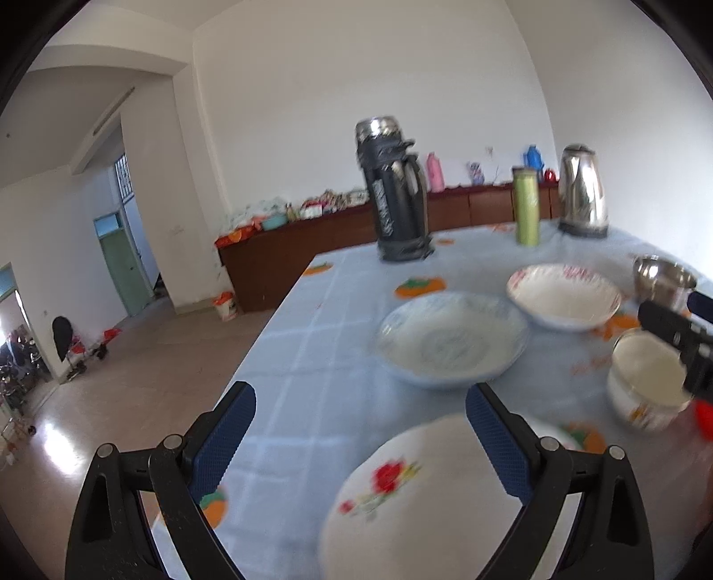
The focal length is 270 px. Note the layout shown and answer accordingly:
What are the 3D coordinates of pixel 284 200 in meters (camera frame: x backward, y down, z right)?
(-2.585, -1.098, -0.760)

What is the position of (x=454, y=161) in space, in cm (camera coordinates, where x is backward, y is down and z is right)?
(-221.7, -138.0, 90.1)

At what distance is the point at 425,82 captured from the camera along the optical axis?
1.88m

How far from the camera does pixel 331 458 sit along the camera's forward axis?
210 mm

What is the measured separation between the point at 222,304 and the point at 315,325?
108.02 inches

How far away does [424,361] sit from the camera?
11.37 inches

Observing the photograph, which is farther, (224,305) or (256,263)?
(224,305)

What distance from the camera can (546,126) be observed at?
1.83 metres

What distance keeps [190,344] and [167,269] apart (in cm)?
149.5

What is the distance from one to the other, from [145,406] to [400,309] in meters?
2.36

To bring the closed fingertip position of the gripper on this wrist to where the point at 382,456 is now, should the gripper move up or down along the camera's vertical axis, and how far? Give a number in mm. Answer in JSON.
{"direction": "down", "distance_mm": 70}

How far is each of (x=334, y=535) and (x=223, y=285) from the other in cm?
346.1

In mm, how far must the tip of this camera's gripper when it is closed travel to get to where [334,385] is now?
176

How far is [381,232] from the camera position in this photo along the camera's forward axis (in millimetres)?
598

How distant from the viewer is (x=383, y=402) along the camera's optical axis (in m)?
0.26

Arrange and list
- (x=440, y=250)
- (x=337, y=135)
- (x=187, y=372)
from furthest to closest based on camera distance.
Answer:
1. (x=337, y=135)
2. (x=187, y=372)
3. (x=440, y=250)

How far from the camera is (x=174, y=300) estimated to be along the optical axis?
337.3 centimetres

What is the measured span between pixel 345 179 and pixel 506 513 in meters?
2.71

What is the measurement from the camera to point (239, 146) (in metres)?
2.37

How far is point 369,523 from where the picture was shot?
0.14 m

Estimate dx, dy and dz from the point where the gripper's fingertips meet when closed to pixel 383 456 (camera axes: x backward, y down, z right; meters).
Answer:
(-0.043, 0.070, 0.018)

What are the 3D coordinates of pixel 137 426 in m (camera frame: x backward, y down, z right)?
(-1.414, 0.897, -1.683)

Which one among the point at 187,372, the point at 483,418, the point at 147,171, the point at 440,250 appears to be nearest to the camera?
the point at 483,418

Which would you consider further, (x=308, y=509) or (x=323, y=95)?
(x=323, y=95)

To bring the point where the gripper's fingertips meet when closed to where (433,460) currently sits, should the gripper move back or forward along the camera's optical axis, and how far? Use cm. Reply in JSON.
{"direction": "forward", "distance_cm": 4.2}

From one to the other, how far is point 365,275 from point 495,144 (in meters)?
2.48
